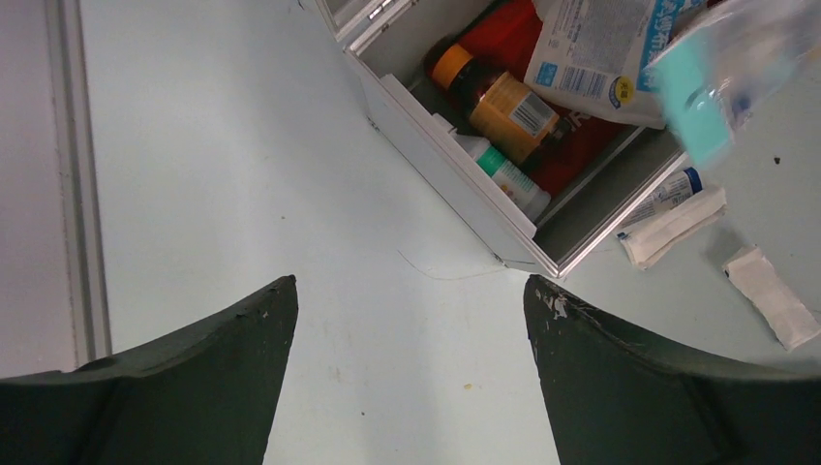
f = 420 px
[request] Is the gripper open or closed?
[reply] The gripper is open, with a clear gap between its two dark fingers.
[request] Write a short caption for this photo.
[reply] A gripper hovers over a pale surface beside an open metal box holding bottles and packets.
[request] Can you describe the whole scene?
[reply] An open metal box holding a brown bottle, a white bottle with a green band, a printed packet and something red sits on a pale surface. Two small white packets and another small labelled item lie beside the box, and a blurry object with a teal part is at the upper right. Two dark gripper fingers reach in from the bottom of the view.
[request] How far away is the amber bottle at (x=498, y=102) from the hand's fingertips, in centimeters? Return JSON.
[reply] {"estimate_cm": 17.4}
[request] What's the distance from the claw tips to the white packet at (x=592, y=53), in centimeters? Return JSON.
[reply] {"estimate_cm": 21.3}
